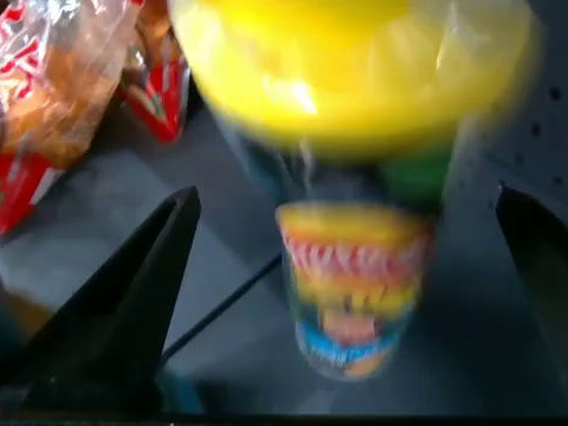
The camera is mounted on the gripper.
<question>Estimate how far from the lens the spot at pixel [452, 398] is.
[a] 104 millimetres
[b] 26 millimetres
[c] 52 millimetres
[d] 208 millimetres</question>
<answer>d</answer>
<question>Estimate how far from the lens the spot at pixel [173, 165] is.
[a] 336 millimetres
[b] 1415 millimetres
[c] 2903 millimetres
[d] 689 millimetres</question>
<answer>a</answer>
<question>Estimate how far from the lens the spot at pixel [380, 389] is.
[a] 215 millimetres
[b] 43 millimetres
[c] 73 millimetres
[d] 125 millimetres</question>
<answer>a</answer>
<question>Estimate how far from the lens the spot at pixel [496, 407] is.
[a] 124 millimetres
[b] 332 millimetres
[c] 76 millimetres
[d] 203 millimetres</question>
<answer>d</answer>
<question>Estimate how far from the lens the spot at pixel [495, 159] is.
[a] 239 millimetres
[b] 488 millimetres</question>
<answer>a</answer>
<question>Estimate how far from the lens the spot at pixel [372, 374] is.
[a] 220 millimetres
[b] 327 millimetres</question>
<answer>a</answer>
